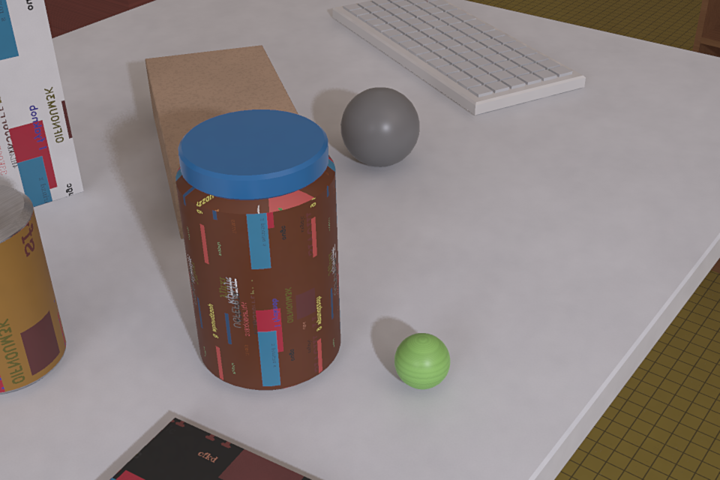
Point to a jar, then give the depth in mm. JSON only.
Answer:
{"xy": [261, 246], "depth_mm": 492}

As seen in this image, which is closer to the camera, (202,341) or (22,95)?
(202,341)

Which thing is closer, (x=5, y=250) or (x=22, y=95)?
(x=5, y=250)

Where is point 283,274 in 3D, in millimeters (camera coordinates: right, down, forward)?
(-42, 19, 505)

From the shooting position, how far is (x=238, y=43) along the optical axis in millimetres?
1027

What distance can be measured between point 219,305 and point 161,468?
0.094 metres

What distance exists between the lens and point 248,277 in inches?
19.79

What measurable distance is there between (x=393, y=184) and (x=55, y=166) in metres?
0.273

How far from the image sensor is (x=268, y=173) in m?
0.475

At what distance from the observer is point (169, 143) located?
2.302ft

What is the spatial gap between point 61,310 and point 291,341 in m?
0.188

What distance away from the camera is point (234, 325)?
1.719ft

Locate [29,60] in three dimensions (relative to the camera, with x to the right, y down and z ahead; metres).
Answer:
(-0.245, -0.133, 0.682)

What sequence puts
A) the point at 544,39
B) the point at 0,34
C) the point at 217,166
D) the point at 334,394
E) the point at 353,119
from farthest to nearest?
1. the point at 544,39
2. the point at 353,119
3. the point at 0,34
4. the point at 334,394
5. the point at 217,166

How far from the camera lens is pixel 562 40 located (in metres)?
1.020

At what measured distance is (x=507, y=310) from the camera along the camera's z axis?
2.029 feet

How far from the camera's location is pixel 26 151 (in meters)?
0.713

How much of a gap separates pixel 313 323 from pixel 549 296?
0.184 m
